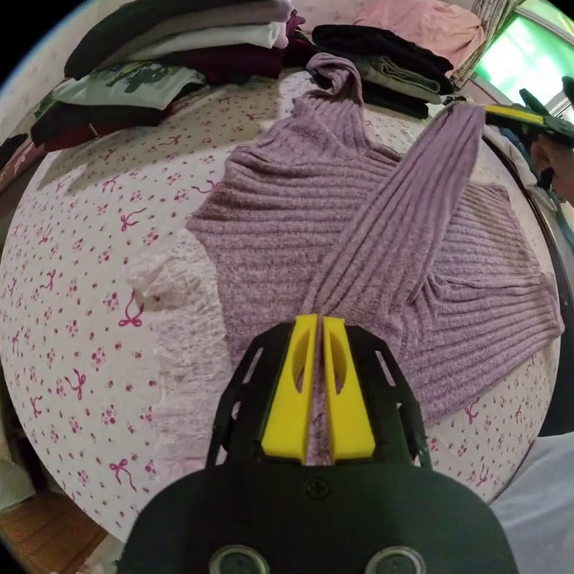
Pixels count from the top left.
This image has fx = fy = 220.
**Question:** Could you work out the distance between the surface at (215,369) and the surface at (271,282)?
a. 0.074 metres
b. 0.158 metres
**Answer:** a

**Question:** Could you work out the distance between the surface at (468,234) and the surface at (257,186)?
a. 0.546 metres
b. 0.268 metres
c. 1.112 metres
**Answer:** b

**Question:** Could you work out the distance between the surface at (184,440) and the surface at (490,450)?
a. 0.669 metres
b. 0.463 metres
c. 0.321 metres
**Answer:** c

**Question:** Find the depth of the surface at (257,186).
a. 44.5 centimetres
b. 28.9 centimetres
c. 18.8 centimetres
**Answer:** c

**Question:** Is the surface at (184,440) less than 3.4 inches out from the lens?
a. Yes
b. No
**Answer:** b

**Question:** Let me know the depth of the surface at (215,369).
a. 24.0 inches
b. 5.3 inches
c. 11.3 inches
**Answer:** b

